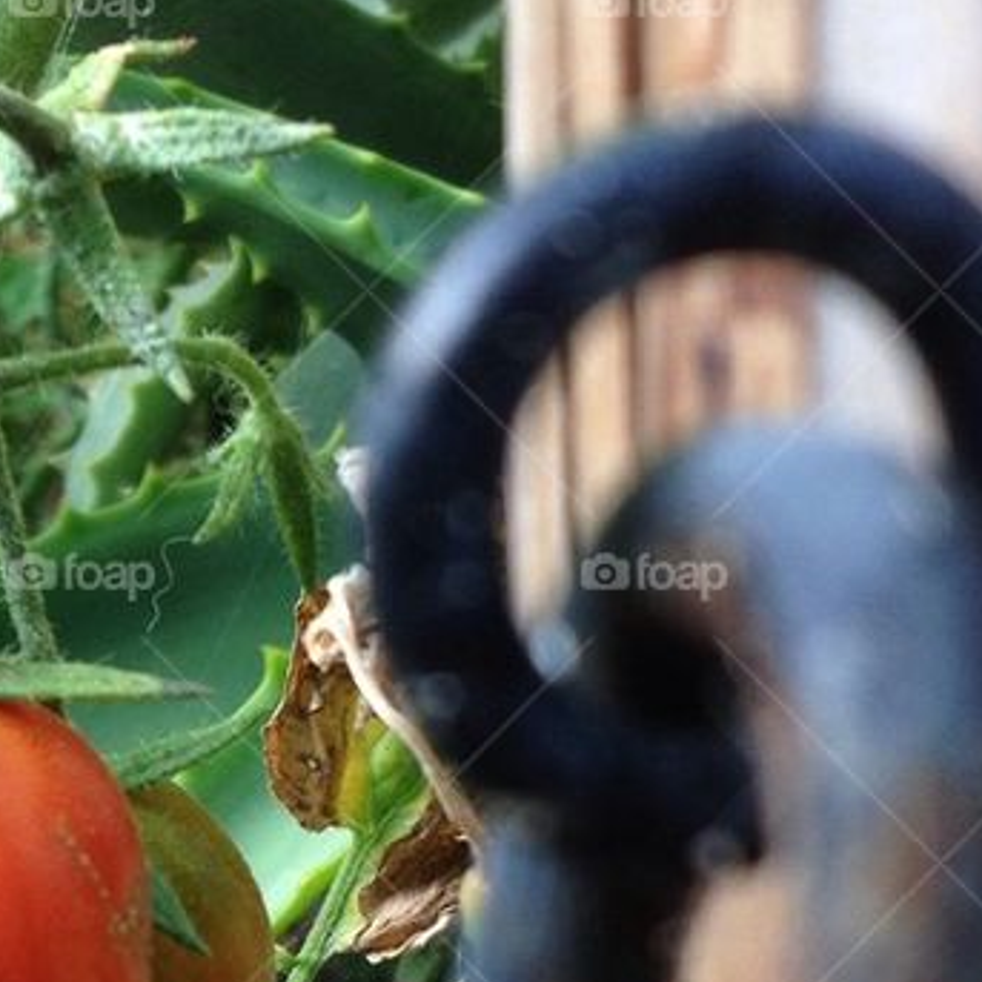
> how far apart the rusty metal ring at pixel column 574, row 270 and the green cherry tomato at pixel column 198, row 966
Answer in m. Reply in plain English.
The rusty metal ring at pixel column 574, row 270 and the green cherry tomato at pixel column 198, row 966 sit about 0.147 m from each other.
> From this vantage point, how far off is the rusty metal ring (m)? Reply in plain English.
From where the picture was taken, the rusty metal ring is about 0.230 m away.
